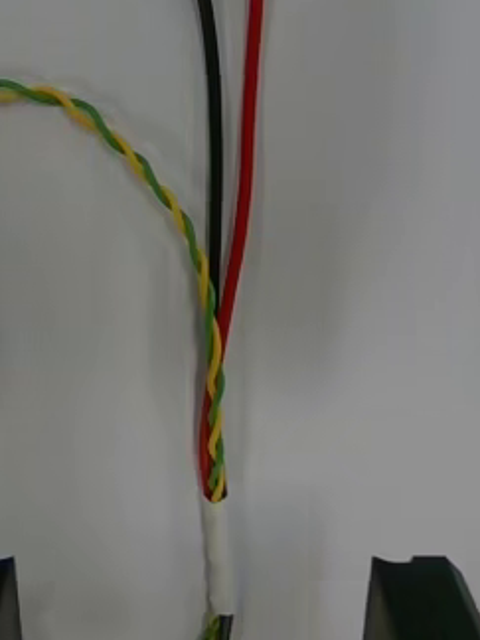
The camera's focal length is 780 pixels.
The spot at pixel [87, 251] sits 12.1 centimetres from the camera.
The scene depth at the spot at pixel [22, 226] is 11.8 centimetres.
In camera coordinates, the spot at pixel [232, 344] has a depth of 12.9 centimetres.
Out of the spot at pixel [196, 52] and the spot at pixel [40, 506], the one further from the camera is the spot at pixel [40, 506].
The scene depth at the spot at pixel [93, 571] is 14.5 centimetres.
The spot at pixel [313, 542] has a depth from the camera of 14.5 centimetres.
